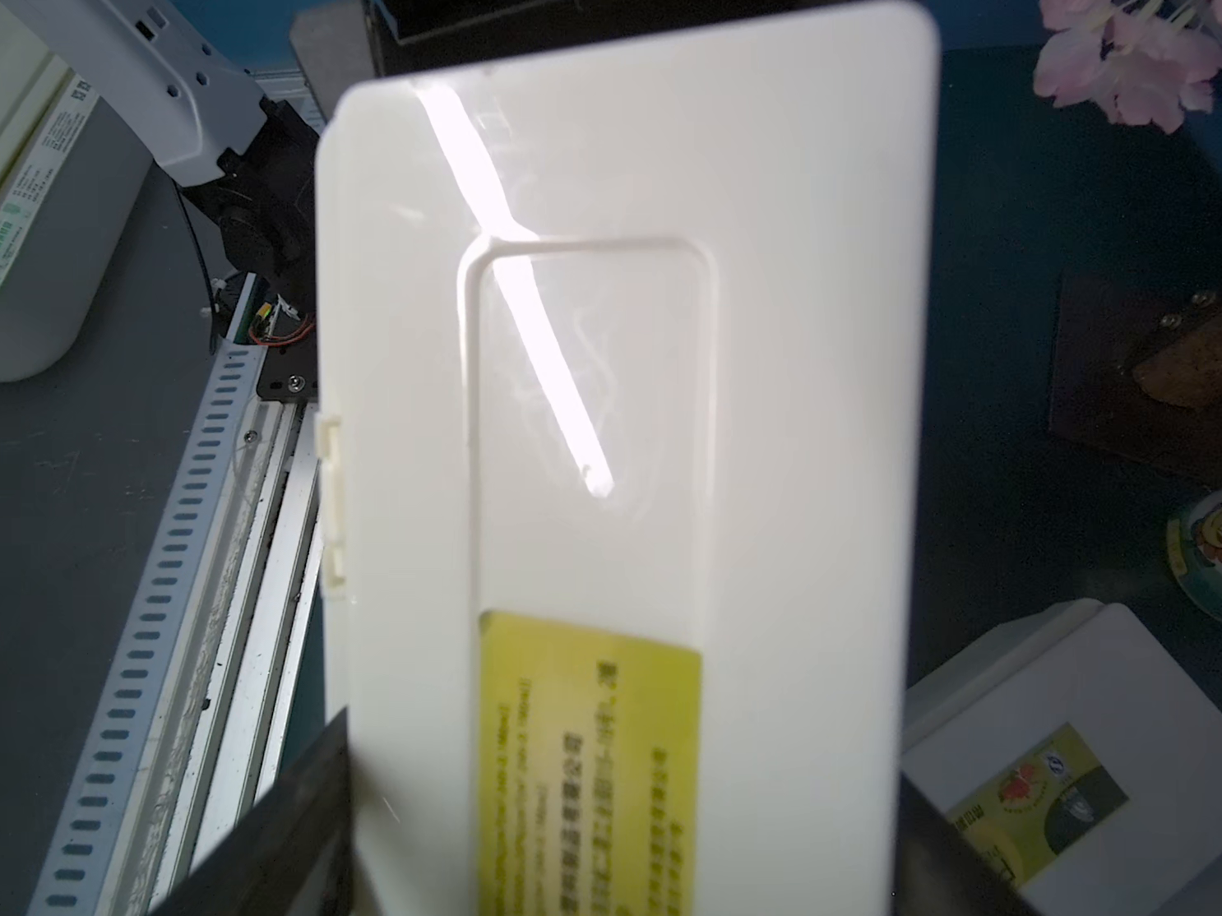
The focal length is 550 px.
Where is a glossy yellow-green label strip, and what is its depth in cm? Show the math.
Position in the image: (586, 780)
Opposite edges: (477, 780), (695, 787)
Span in the image = sqrt((695 - 477)^2 + (787 - 780)^2) = 218 px
Physical span: about 2.9 cm
Depth = focal length * physical span / span in the image = 550 * 2.9 / 218 = 7.3 cm
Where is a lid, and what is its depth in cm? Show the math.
Position in the image: (625, 233)
Opposite edges: (323, 475), (914, 473)
Span in the image = sqrt((914 - 323)^2 + (475 - 473)^2) = 591 px
Physical span: about 7.5 cm
Depth = focal length * physical span / span in the image = 550 * 7.5 / 591 = 7.0 cm
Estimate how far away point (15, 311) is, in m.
0.45
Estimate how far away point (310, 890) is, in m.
0.08
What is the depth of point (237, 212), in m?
0.36
